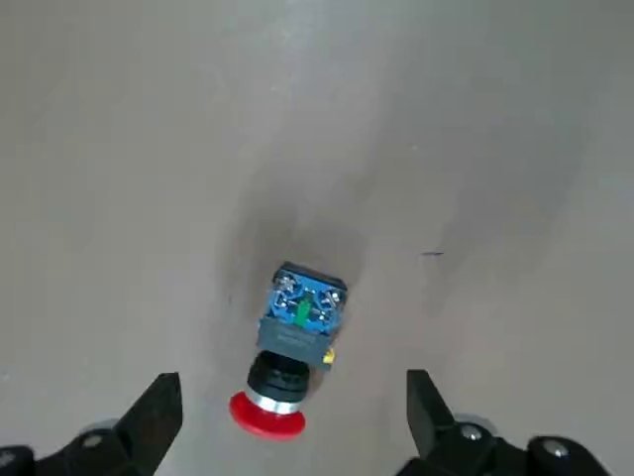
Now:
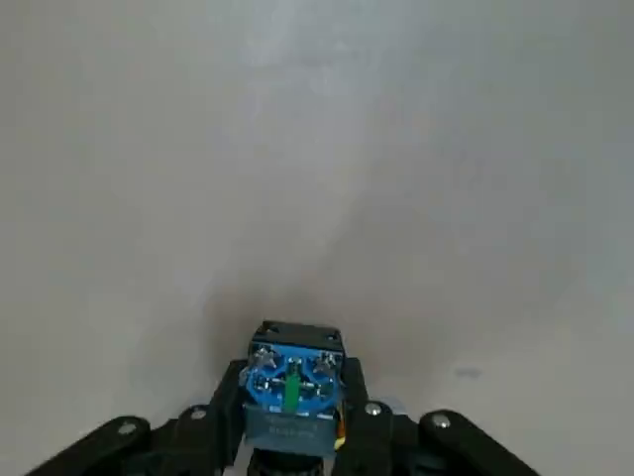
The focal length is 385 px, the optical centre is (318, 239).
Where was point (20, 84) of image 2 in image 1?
[41, 67]
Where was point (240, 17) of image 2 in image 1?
out of view
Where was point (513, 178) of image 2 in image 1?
[448, 80]
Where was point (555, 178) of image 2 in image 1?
[483, 73]
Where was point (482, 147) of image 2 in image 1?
[417, 57]
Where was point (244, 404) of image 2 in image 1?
on the gripper
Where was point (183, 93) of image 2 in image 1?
[168, 53]
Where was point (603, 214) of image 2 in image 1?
[529, 98]
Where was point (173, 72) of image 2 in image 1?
[158, 38]
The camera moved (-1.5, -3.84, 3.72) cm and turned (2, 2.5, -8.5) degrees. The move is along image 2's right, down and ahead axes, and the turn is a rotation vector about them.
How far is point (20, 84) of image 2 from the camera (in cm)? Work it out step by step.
In image 1: (41, 67)
Lens distortion: small
Without the rotation = (41, 67) rotated by (-2, -2.5, 8.5) degrees = (48, 37)
Disparity in y = 37 - 84 = -47 px
Pixels from centre = 37 - 239 = -202 px
Depth = (focal length · move down - pixels from centre · move ahead) / disparity = (385 · (-3.84) - (-202) · 3.72) / (-47) = (-1478.4 - (-751.44)) / (-47) = -726.96 / (-47) = 15.5 cm
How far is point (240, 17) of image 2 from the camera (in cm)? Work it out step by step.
In image 1: out of view, so can't triangulate
Depth ≈ 15.3 cm
